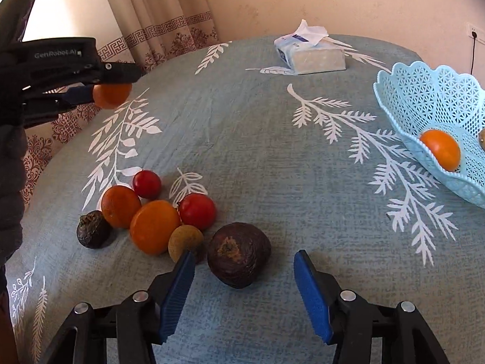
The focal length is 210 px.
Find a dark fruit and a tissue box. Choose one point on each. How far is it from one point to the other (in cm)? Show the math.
Dark fruit: pixel (240, 248), depth ≈ 11.9 cm
Tissue box: pixel (303, 57), depth ≈ 26.4 cm
Offset in the image plane ≈ 26.5 cm
Depth offset = 26.4 - 11.9 = 14.5 cm
Distance = √(offset in the image plane² + depth offset²) = √(26.5² + 14.5²) = 30.2 cm
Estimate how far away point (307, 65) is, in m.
0.273
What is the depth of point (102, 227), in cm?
16.9
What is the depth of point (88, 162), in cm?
29.3
